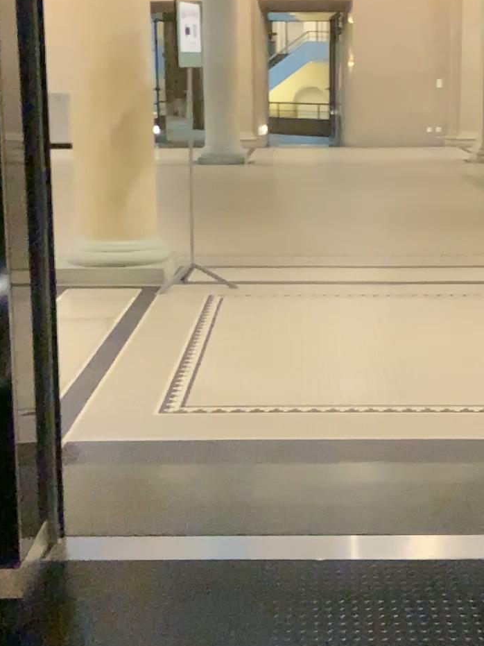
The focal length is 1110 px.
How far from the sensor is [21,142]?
314cm

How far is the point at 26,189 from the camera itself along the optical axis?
10.4 feet

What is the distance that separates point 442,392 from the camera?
181 inches

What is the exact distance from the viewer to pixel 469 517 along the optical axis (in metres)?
3.48

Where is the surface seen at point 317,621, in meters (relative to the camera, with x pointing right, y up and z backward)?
(0.20, -0.77, -2.91)

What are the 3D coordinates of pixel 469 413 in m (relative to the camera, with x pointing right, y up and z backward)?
(0.90, -0.36, -4.37)

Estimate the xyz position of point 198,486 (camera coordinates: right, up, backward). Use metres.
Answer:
(-0.15, -0.55, -3.81)

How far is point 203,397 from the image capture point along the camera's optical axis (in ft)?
15.3

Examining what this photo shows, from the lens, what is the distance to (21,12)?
3.07 metres

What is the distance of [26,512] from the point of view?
10.1 ft

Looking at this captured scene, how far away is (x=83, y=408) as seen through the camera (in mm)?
4558

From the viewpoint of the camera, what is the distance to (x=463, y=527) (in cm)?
341
